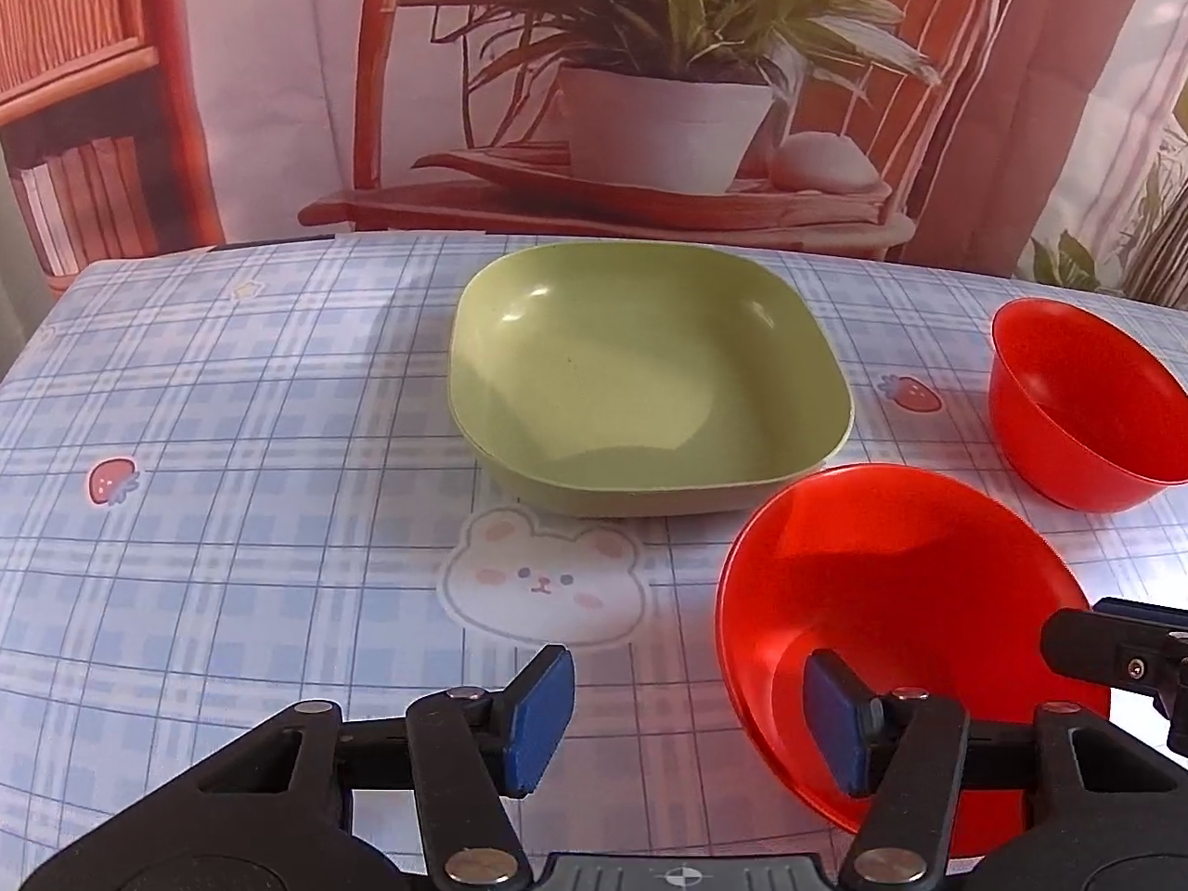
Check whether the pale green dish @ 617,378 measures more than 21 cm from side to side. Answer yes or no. No
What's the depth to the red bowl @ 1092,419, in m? 0.281 m
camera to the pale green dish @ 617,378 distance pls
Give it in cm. 26.4 cm
